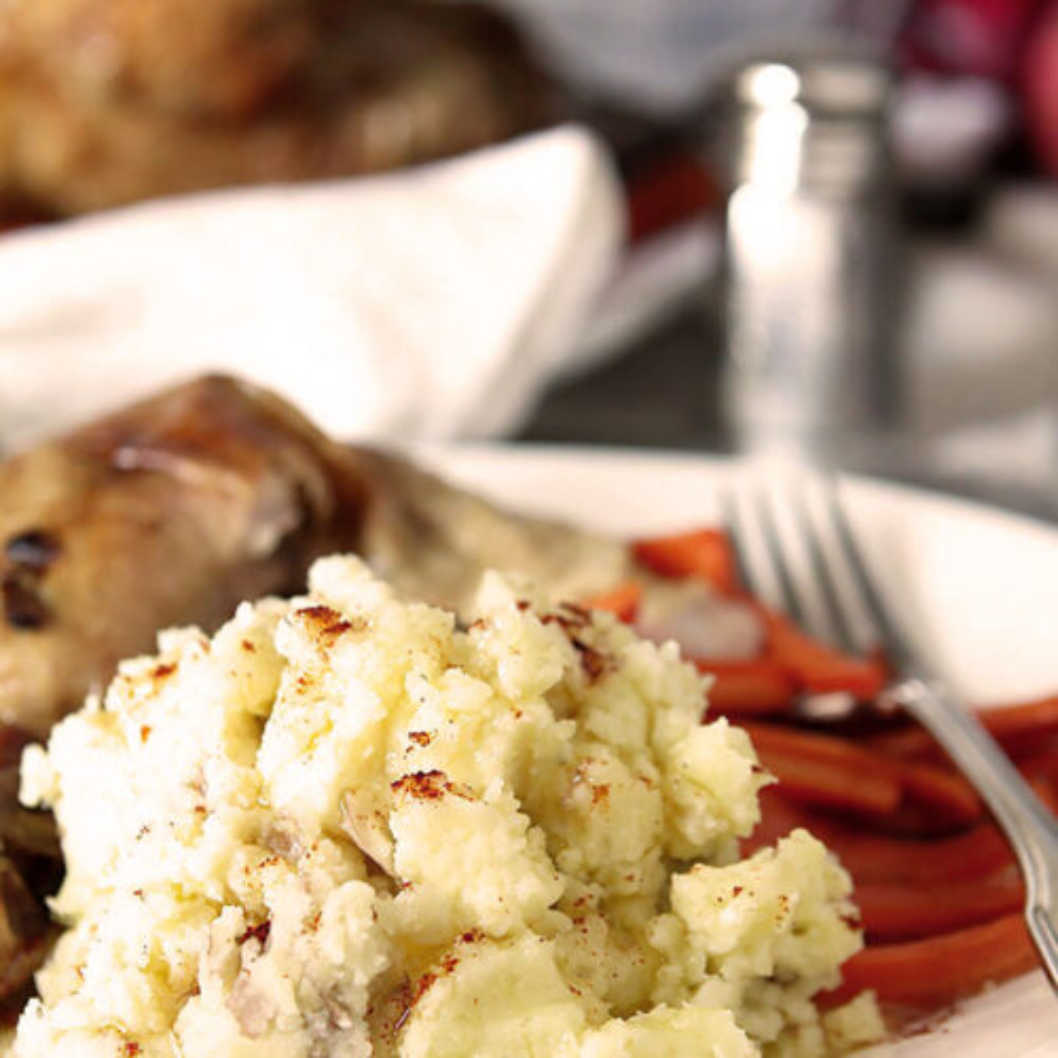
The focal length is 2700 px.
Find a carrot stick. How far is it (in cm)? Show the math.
Location: (885, 849)
Endpoints: (758, 826), (1012, 866)
Apparent size = √((1012 − 758)² + (866 − 826)²) = 257 px
Real size ≈ 3.9 cm
Distance = focal length × real size ÷ apparent size = 2700 × 3.9 ÷ 257 = 41.0 cm
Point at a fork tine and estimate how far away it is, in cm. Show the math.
Location: (862, 572)
Endpoints: (824, 483), (902, 652)
Apparent size = √((902 − 824)² + (652 − 483)²) = 186 px
Real size ≈ 3.3 cm
Distance = focal length × real size ÷ apparent size = 2700 × 3.3 ÷ 186 = 47.9 cm
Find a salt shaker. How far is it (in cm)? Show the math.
Location: (809, 257)
Endpoints: (809, 58), (817, 460)
Apparent size = √((817 − 809)² + (460 − 58)²) = 402 px
Real size ≈ 10.1 cm
Distance = focal length × real size ÷ apparent size = 2700 × 10.1 ÷ 402 = 67.8 cm
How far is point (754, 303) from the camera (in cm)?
68.1
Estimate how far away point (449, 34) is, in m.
0.724
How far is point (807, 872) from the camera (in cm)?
35.9
